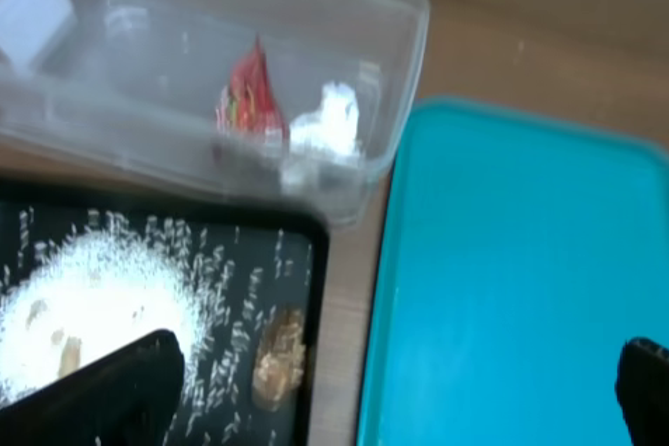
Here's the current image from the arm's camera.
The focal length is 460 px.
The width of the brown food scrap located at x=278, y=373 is 32 mm.
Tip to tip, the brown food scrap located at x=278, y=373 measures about 69 mm.
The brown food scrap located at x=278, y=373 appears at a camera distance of 309 mm.
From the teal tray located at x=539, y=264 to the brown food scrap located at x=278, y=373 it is 238 mm.
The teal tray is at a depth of 411 mm.
